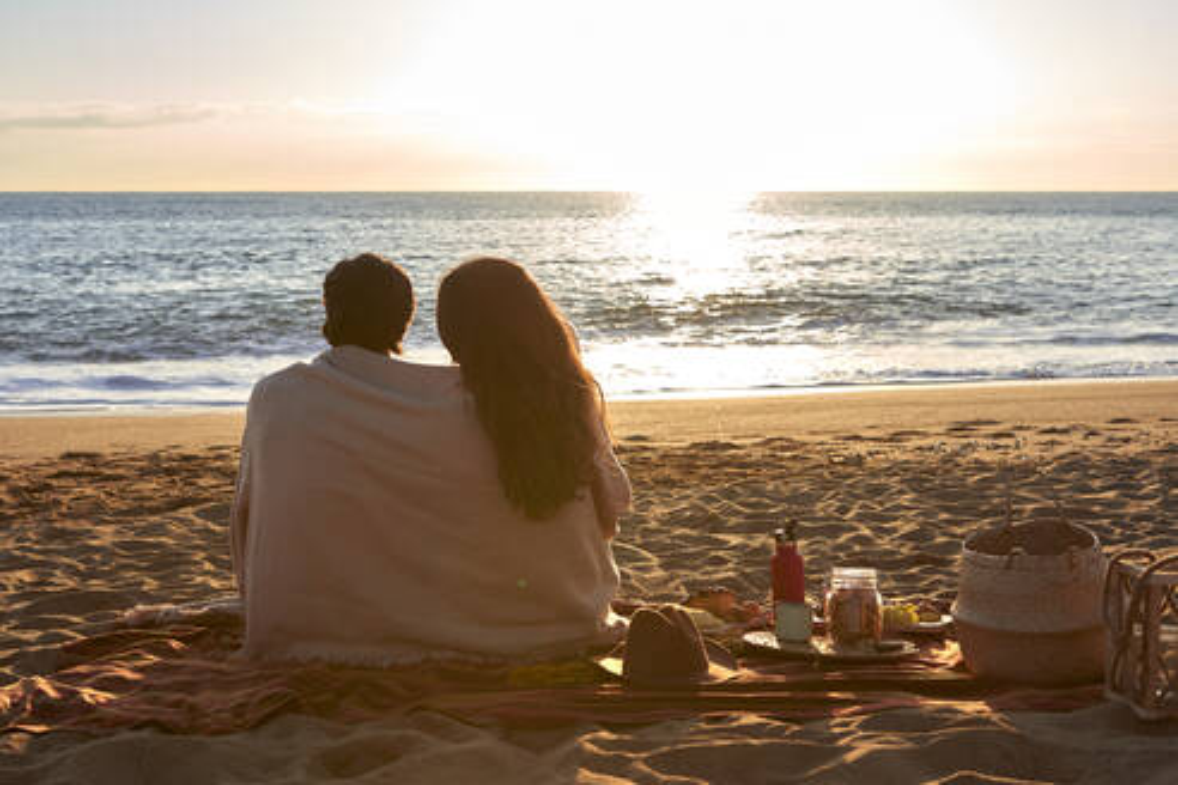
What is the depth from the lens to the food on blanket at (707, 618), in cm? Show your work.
Edges: (682, 608), (727, 627)
Real size parallel to the image plane ≈ 17.7 cm
Size in pixels = √((727 − 682)² + (627 − 608)²) = 49 px
Focal length ≈ 1280 px
Depth = focal length × real size / size in pixels = 1280 × 17.7 / 49 = 462.4 cm
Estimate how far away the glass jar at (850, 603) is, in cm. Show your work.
Edges: (853, 567), (853, 649)
Real size parallel to the image plane ≈ 26.5 cm
Size in pixels = 649 − 567 = 82 px
Depth = focal length × real size / size in pixels = 1280 × 26.5 / 82 = 413.7 cm
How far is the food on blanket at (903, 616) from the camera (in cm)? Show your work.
Edges: (882, 616), (919, 616)
Real size parallel to the image plane ≈ 12.8 cm
Size in pixels = 919 − 882 = 37 px
Depth = focal length × real size / size in pixels = 1280 × 12.8 / 37 = 442.8 cm
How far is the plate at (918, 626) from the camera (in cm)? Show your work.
Edges: (884, 629), (952, 623)
Real size parallel to the image plane ≈ 23.8 cm
Size in pixels = √((952 − 884)² + (629 − 623)²) = 68 px
Depth = focal length × real size / size in pixels = 1280 × 23.8 / 68 = 448.0 cm
